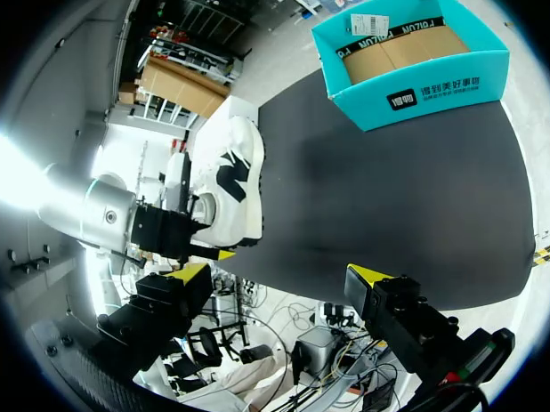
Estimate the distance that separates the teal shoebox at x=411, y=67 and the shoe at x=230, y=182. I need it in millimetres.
370 millimetres.

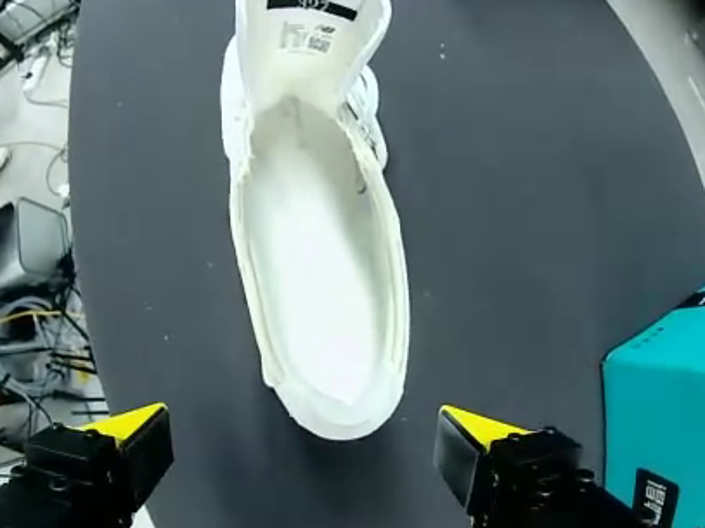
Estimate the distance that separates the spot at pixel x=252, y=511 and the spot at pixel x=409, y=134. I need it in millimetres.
317 millimetres.

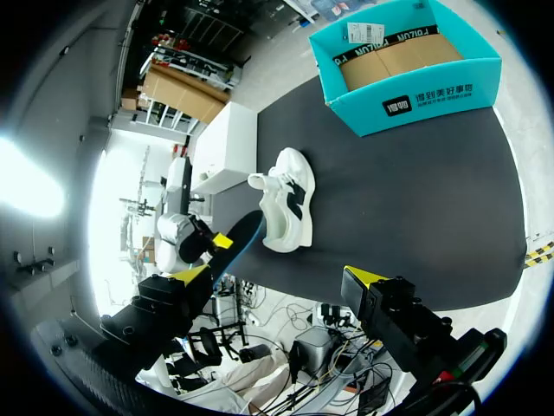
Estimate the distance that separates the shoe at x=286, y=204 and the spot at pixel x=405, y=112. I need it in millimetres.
343 millimetres.

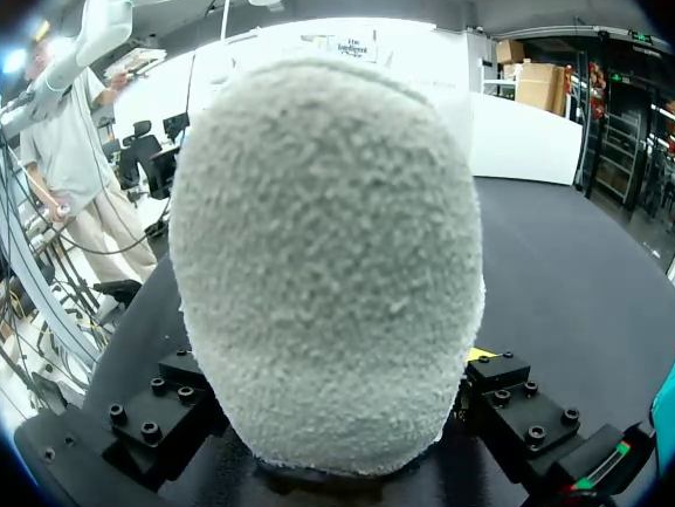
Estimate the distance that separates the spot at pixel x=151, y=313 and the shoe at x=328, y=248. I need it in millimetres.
195 millimetres.

